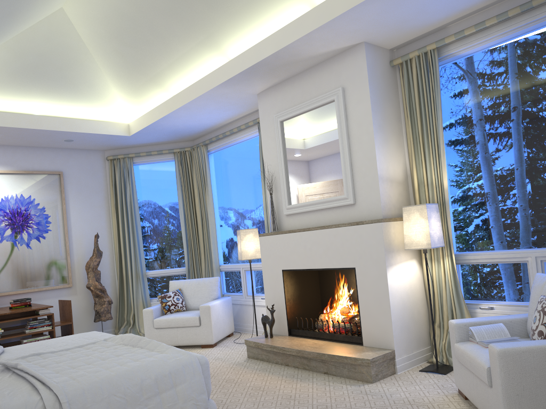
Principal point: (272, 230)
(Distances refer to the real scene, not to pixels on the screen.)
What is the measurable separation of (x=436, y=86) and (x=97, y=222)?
4.57 m

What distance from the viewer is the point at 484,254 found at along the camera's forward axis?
3393mm

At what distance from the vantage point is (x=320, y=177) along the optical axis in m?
4.02

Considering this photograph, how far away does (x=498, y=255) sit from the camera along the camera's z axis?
10.9 feet

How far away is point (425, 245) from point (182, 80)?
9.72 ft

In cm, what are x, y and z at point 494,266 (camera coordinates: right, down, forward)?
(157, 26, 335)

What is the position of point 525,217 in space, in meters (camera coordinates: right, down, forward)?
(1.73, -0.08, 3.23)

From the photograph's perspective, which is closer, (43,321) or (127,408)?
(127,408)

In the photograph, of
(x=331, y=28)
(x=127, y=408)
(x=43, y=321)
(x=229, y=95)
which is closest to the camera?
(x=127, y=408)

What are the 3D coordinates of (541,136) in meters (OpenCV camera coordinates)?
(1.78, -0.62, 3.13)

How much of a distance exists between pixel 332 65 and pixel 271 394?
8.53 ft

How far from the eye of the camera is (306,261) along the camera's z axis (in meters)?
4.08

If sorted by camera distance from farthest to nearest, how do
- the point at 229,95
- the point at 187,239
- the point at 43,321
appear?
the point at 187,239 → the point at 43,321 → the point at 229,95

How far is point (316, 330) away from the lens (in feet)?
13.7

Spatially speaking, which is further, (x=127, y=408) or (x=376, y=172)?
(x=376, y=172)

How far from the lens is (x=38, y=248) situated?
5743 mm

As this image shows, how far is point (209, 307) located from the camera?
4949mm

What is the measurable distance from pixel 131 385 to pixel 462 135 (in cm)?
287

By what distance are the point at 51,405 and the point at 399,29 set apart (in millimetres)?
3234

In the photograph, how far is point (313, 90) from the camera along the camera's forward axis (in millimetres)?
4048

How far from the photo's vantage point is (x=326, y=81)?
3924 millimetres

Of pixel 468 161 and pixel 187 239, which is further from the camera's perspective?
pixel 187 239

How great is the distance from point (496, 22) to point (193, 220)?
4.20 m
